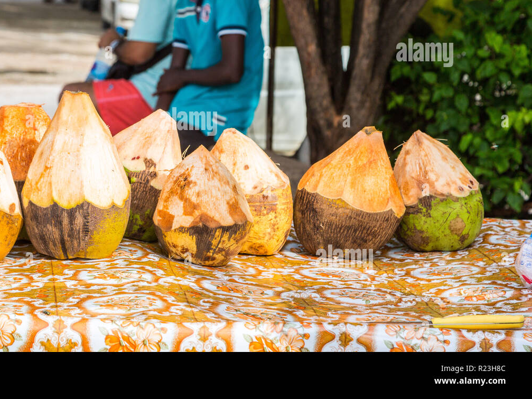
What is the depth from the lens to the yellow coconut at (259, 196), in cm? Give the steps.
Opposite edges: (234, 128), (271, 255)
Physical size across the line of sight ≈ 35.1 cm
Size in pixels = √((271 - 234)² + (255 - 128)²) = 132 px
Focal length ≈ 770 px
Distance = focal length · physical size / size in pixels = 770 · 35.1 / 132 = 204.8 cm
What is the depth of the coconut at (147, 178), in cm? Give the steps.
Opposite edges: (142, 119), (156, 240)
Physical size across the line of sight ≈ 33.5 cm
Size in pixels = √((156 - 142)² + (240 - 119)²) = 122 px
Distance = focal length · physical size / size in pixels = 770 · 33.5 / 122 = 211.4 cm
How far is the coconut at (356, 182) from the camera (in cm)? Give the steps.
Opposite edges: (365, 126), (365, 249)
Physical size across the line of sight ≈ 31.7 cm
Size in pixels = 249 - 126 = 123 px
Distance = focal length · physical size / size in pixels = 770 · 31.7 / 123 = 198.4 cm
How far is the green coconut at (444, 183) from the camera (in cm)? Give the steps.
Opposite edges: (420, 130), (420, 251)
Physical size across the line of sight ≈ 32.8 cm
Size in pixels = 251 - 130 = 121 px
Distance = focal length · physical size / size in pixels = 770 · 32.8 / 121 = 208.7 cm
